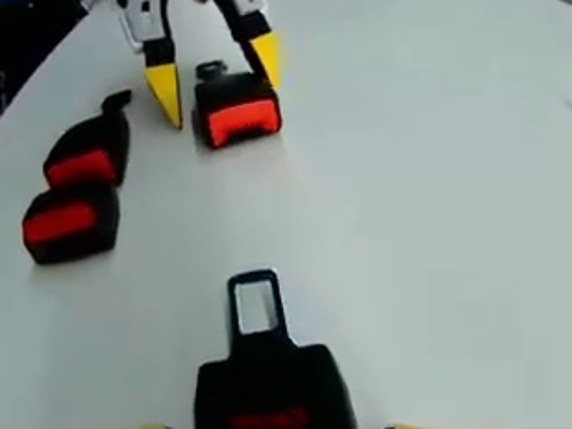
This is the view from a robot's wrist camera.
Input: Guess how far the spot at pixel x=161, y=124 is from the lens. Use cm. Answer in a sentence.
Output: It's about 28.7 centimeters away.
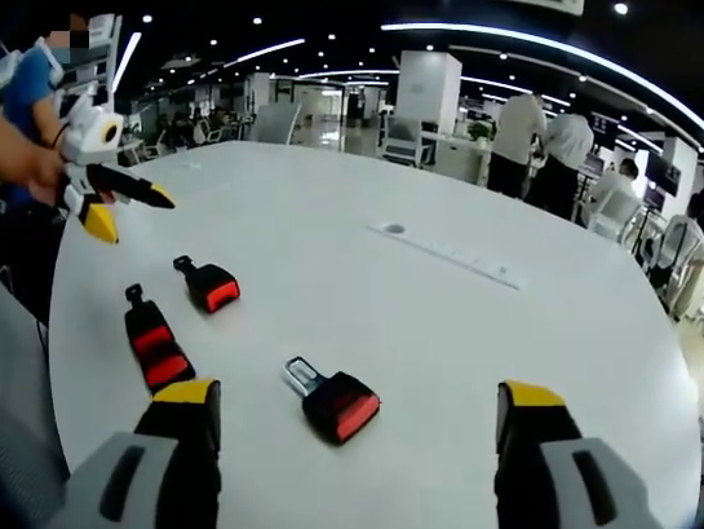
Input: Guess how far the spot at pixel x=459, y=380 is from the lens. Use cm. Answer in a sentence.
Output: It's about 24.0 centimeters away.
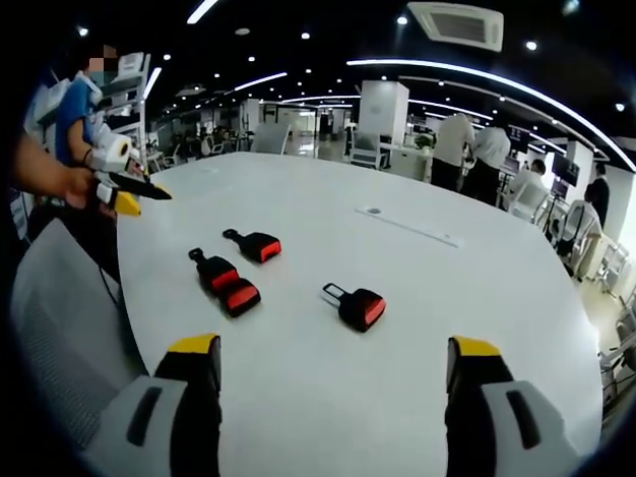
Input: Guess how far the spot at pixel x=269, y=425 is from the lens. Use cm. Answer in a sentence.
Output: It's about 14.2 centimeters away.
